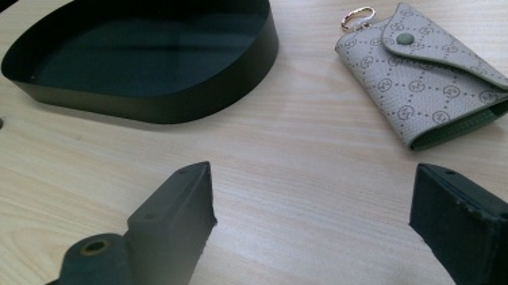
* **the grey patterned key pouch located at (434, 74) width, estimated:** 60mm
